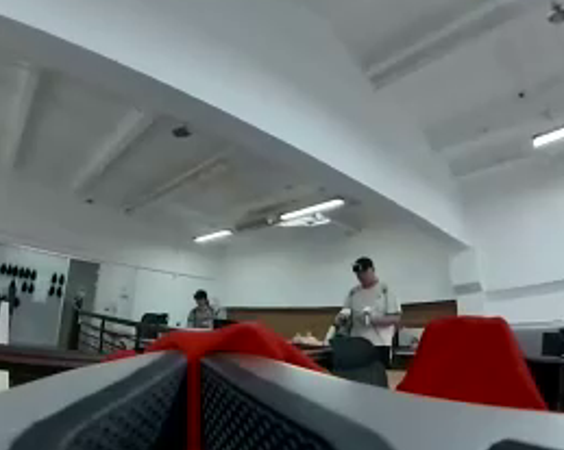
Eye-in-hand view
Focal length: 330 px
Is pixel column 22, row 20 or is pixel column 364, row 235 the farther one from the camera? Format: JSON
Answer: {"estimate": "pixel column 364, row 235"}
How far off is pixel column 308, row 283 from whoever took this picture, in meters? Format: JSON
Answer: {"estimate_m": 6.51}
For pixel column 227, row 205 and pixel column 286, row 16, whose distance to the camera is larger? Format: JSON
Answer: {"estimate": "pixel column 227, row 205"}
How distant is pixel column 227, row 205 from pixel column 364, row 235, in meters? Format: JSON
Answer: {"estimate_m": 2.78}
